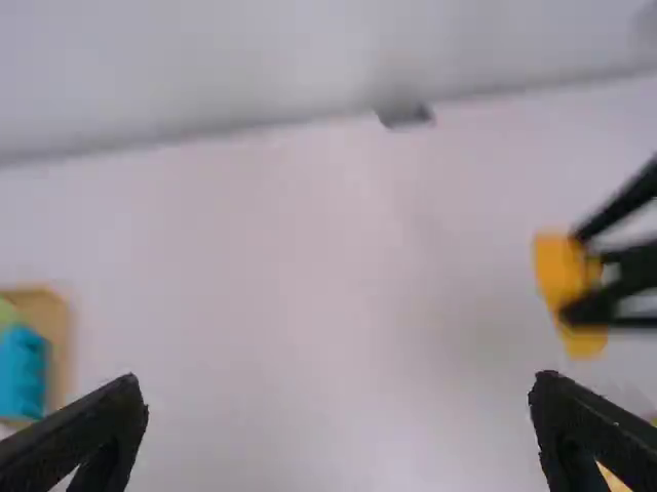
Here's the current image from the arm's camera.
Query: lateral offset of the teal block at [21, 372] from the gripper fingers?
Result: It comes to 21.2 centimeters left.
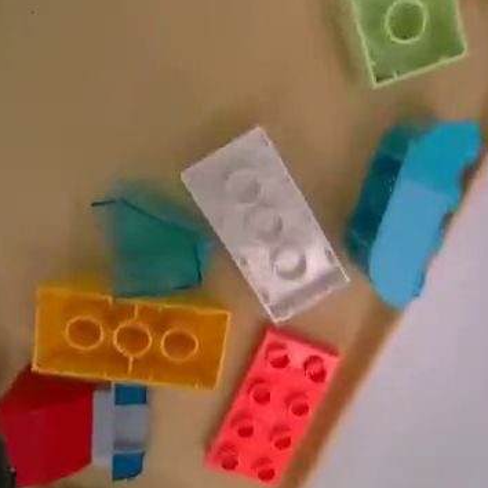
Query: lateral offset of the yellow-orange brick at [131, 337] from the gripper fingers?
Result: It comes to 4.8 centimeters left.
